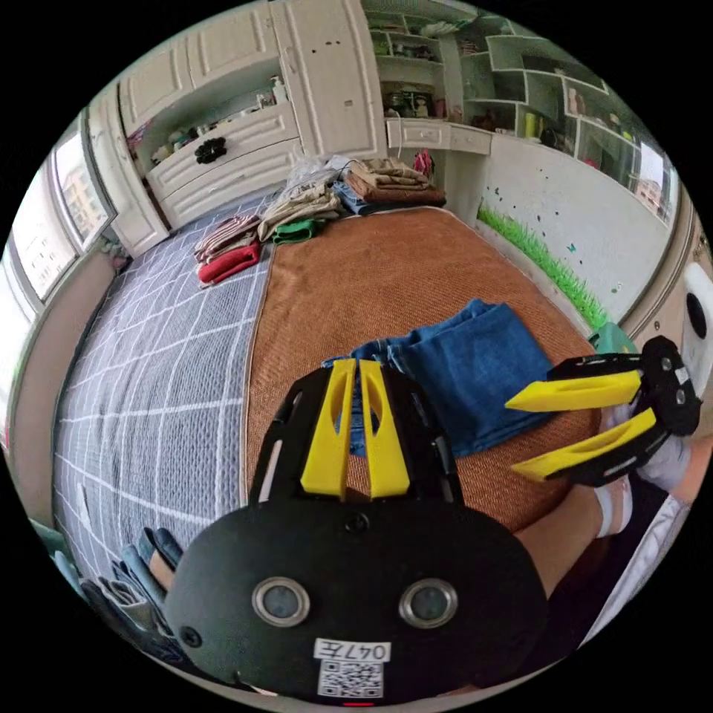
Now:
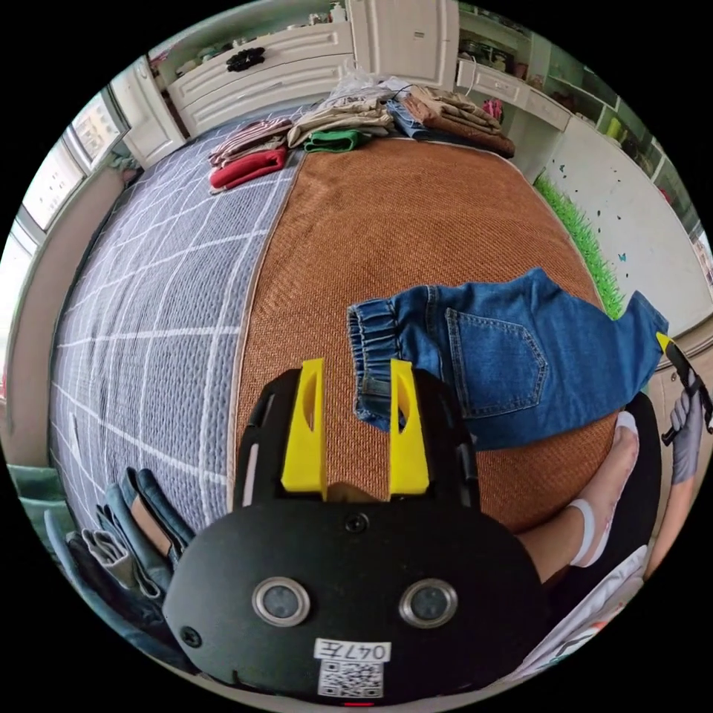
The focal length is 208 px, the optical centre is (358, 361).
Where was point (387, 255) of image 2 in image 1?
[349, 323]
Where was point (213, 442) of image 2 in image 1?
[227, 494]
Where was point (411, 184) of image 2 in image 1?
[361, 259]
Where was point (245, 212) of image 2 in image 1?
[233, 304]
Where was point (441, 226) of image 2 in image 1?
[389, 289]
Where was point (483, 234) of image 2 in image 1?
[425, 285]
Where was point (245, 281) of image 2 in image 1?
[242, 361]
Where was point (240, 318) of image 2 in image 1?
[241, 391]
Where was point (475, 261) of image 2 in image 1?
[421, 309]
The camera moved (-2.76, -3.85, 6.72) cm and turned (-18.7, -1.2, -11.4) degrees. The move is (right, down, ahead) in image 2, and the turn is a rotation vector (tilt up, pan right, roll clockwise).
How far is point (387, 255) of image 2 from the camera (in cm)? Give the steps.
Match in image 1: (349, 323)
Lens distortion: too large to triangulate
Depth by eye ≈ 31.8 cm
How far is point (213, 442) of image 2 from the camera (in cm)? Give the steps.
Match in image 1: (227, 494)
Lens distortion: too large to triangulate
Depth by eye ≈ 24.3 cm
